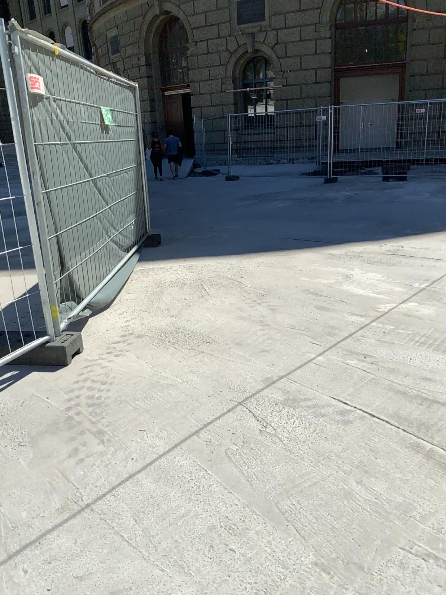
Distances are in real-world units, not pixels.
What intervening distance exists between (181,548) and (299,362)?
1564 millimetres

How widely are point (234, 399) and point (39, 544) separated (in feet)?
3.92

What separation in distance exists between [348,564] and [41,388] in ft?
6.43

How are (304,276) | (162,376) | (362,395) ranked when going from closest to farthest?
(362,395) → (162,376) → (304,276)

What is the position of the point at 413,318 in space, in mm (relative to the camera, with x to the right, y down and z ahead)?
(1434, 171, 3742)

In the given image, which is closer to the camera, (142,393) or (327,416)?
(327,416)

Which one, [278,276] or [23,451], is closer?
[23,451]

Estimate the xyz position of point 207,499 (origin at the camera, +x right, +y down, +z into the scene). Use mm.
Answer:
(-68, 813, 1972)

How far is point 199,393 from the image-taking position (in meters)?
2.77

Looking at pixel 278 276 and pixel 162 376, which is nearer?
pixel 162 376

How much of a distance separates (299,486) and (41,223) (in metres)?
2.30

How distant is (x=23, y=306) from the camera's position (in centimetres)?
409

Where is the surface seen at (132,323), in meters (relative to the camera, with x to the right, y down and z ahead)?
(-0.70, 0.21, 3.80)

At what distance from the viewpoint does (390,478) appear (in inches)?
80.3

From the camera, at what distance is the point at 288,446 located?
7.45 feet

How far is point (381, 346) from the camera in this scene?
329 centimetres

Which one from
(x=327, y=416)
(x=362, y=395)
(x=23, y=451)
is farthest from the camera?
(x=362, y=395)

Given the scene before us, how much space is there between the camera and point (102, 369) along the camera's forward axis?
3.07m

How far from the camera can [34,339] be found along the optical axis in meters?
3.49

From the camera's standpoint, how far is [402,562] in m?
1.65

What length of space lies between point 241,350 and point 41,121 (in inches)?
77.3

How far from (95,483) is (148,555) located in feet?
1.56

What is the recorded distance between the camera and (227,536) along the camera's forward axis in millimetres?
1785
